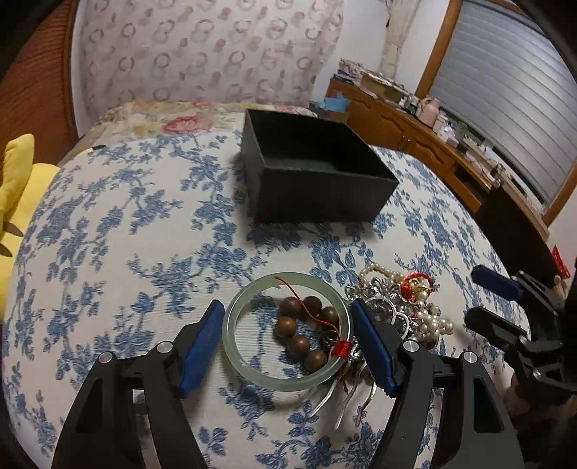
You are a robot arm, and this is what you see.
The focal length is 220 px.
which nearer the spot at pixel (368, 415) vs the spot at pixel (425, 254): spot at pixel (368, 415)
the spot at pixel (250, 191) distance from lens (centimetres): 19
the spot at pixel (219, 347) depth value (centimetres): 12
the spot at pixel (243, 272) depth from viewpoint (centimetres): 15
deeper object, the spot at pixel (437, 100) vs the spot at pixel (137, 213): spot at pixel (437, 100)
